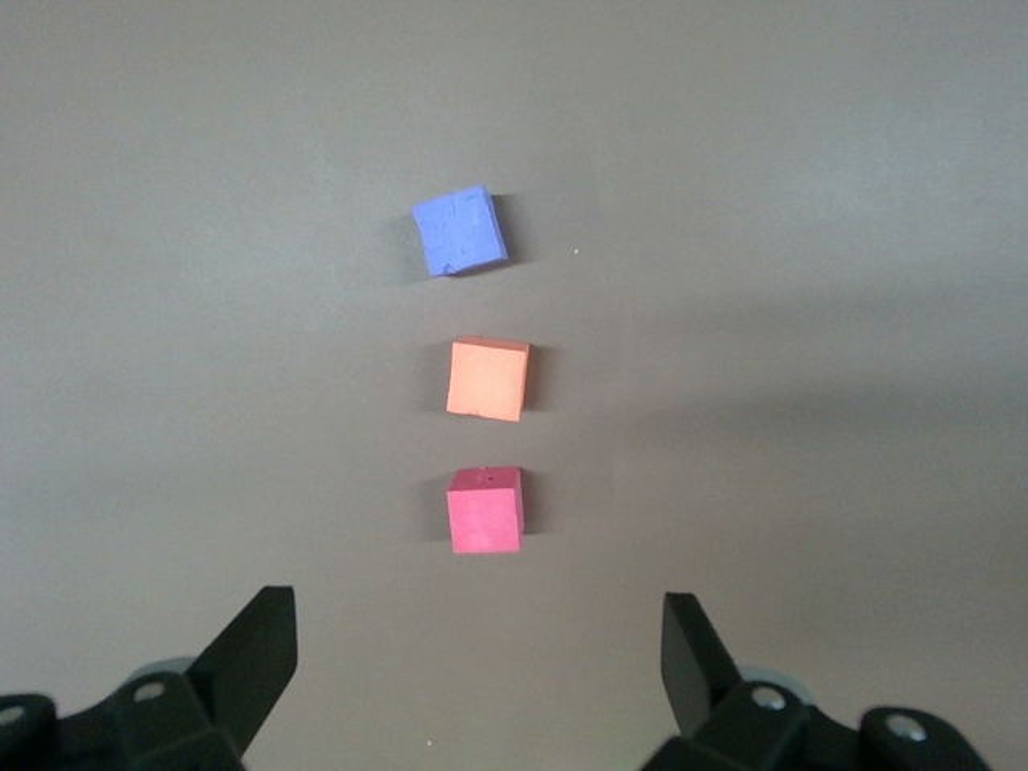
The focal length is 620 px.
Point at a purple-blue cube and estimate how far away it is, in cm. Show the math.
Position in the image: (458, 225)
Edge pixels: (449, 195), (470, 269)
Apparent span = √((470 − 449)² + (269 − 195)²) = 77 px
Real span ≈ 6.1 cm
Depth = focal length × real span ÷ apparent span = 620 × 6.1 ÷ 77 = 49.1 cm
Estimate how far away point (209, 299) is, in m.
0.583
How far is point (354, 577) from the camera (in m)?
0.630
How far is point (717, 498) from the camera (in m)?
0.588
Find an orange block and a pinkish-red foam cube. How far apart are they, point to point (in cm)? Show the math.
Orange block: at (487, 368), depth ≈ 52.1 cm
Pinkish-red foam cube: at (484, 497), depth ≈ 54.2 cm
Difference across the image ≈ 11.1 cm
Depth difference = 54.2 − 52.1 = 2.1 cm
Distance = √(difference across the image² + depth difference²) = √(11.1² + 2.1²) = 11.3 cm
